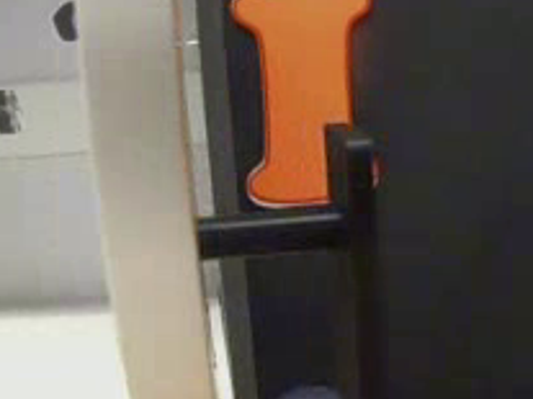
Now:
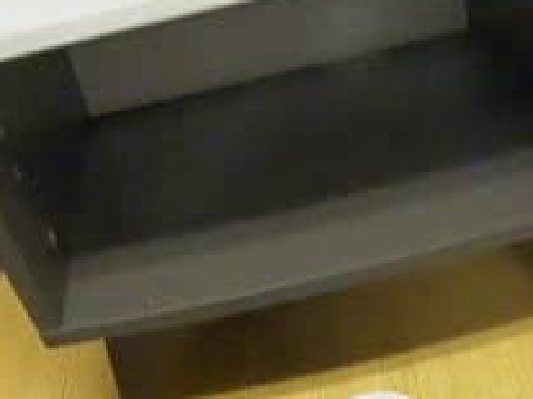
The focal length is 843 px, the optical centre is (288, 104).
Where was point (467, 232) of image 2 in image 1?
out of view
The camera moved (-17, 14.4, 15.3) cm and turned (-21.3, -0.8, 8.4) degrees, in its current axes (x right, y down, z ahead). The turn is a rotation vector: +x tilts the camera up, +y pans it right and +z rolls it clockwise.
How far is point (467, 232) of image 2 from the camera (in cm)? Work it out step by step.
In image 1: out of view, so can't triangulate
Estimated depth ~ 49.5 cm
